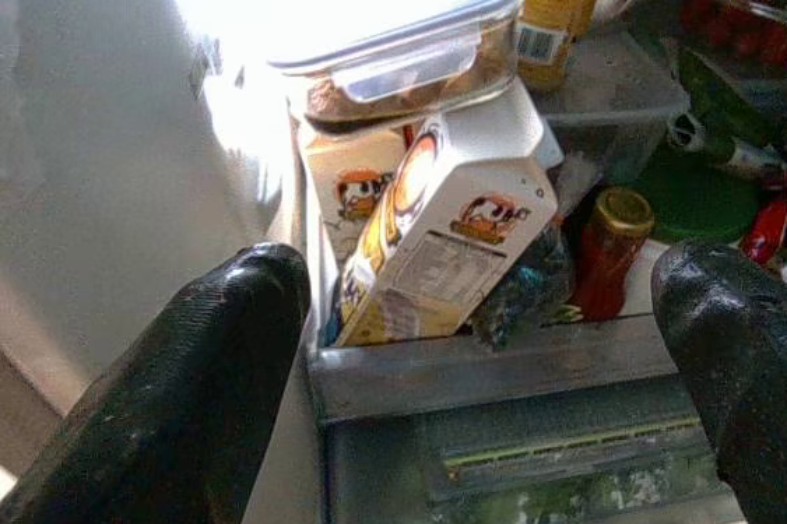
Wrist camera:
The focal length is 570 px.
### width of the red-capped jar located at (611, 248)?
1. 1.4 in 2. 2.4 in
1

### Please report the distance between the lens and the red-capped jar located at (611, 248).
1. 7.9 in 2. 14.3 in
2

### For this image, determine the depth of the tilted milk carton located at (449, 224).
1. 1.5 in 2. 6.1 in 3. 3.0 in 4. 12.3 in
4

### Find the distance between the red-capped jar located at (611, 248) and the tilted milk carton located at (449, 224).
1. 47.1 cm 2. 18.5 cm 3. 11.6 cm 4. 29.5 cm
3

